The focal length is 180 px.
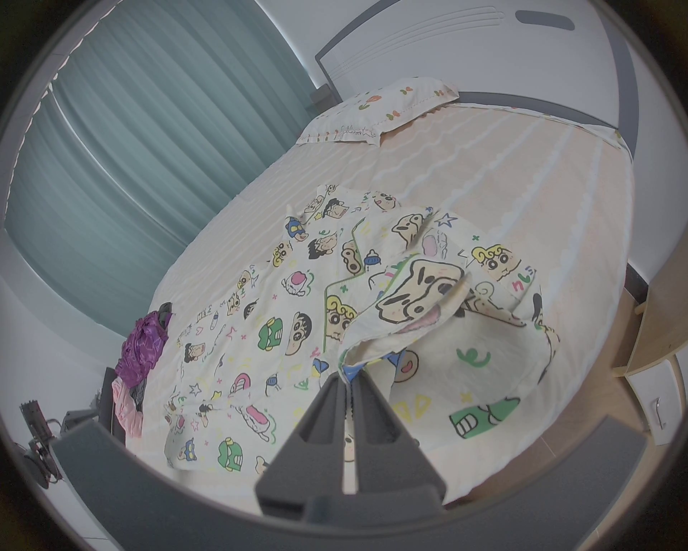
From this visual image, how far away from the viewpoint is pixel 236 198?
3.195 feet

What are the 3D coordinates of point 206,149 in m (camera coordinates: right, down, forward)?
(-0.999, -0.926, 0.993)

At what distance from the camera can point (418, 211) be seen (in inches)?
8.01

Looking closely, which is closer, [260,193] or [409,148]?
[409,148]

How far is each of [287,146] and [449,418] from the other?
173.7 cm

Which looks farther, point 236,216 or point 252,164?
point 252,164

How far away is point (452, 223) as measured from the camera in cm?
18.5

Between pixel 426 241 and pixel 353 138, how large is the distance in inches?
18.91

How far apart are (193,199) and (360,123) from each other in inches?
56.16

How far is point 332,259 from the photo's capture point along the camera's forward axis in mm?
243

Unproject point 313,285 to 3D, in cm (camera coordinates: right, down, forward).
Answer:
(-3.8, 1.1, 23.1)

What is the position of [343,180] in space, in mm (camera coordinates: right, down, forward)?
(0, -208, 380)

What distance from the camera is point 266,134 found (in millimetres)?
1147

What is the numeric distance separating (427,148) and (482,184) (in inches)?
6.87

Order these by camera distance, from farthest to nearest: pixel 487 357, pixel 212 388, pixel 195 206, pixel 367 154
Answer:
1. pixel 195 206
2. pixel 367 154
3. pixel 212 388
4. pixel 487 357

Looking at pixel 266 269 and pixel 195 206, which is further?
pixel 195 206

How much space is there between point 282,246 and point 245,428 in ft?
0.880

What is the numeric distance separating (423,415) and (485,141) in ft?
1.442

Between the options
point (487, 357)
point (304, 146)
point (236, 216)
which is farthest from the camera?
point (304, 146)

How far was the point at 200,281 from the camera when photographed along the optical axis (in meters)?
0.515

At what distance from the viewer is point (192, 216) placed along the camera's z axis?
1199 millimetres

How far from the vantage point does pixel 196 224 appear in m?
1.251

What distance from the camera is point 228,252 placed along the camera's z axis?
0.498m
